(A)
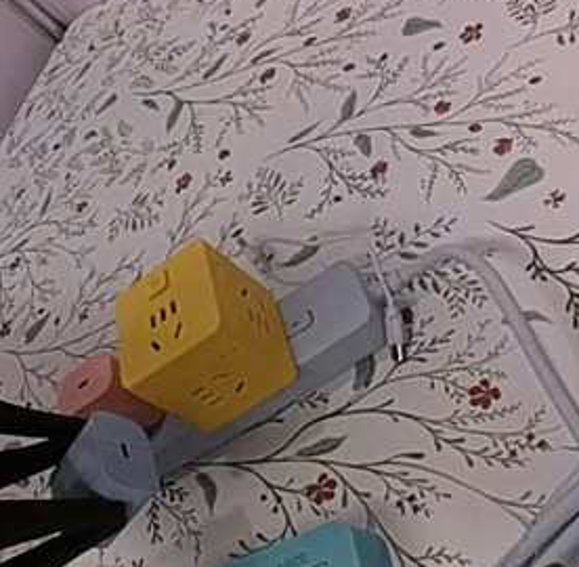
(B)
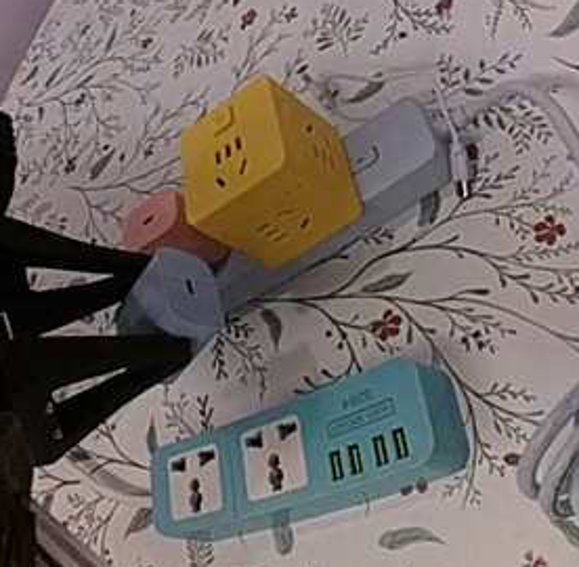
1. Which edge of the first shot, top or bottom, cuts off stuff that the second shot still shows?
bottom
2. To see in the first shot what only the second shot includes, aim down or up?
down
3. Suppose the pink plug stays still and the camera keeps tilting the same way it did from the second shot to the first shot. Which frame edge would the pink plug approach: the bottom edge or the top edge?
the bottom edge
